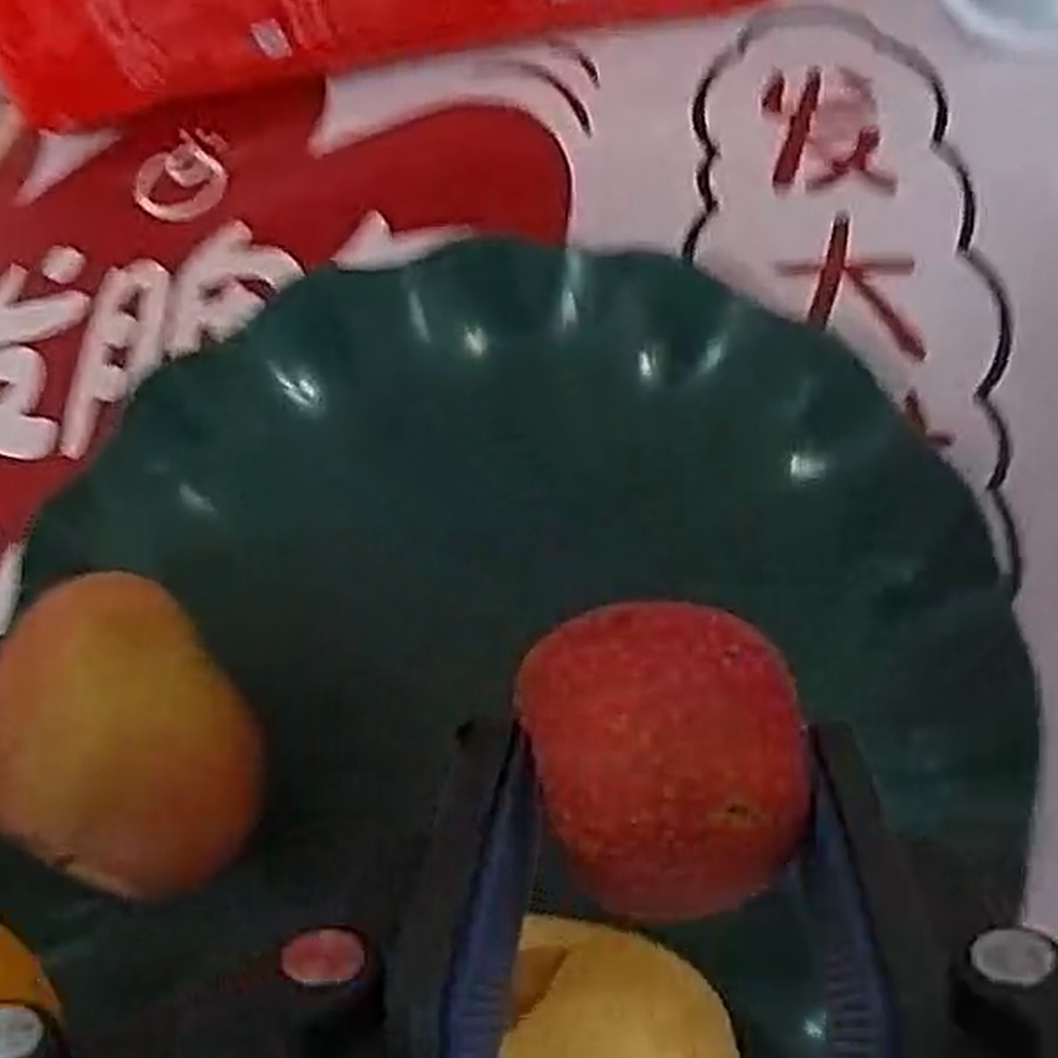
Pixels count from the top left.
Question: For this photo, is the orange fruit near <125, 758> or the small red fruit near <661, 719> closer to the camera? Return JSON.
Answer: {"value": "small red fruit"}

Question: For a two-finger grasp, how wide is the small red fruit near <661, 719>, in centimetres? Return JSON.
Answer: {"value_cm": 2.8}

